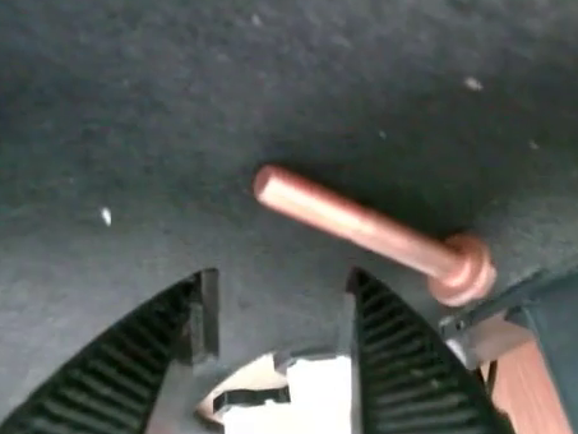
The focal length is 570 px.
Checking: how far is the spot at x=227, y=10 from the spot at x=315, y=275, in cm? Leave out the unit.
10.6
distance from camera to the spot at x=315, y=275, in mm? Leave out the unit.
193
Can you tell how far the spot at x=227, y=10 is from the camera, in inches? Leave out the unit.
4.2
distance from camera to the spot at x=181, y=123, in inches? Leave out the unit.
5.0
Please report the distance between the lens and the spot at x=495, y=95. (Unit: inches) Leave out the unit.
5.5
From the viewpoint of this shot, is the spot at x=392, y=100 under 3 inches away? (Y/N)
N
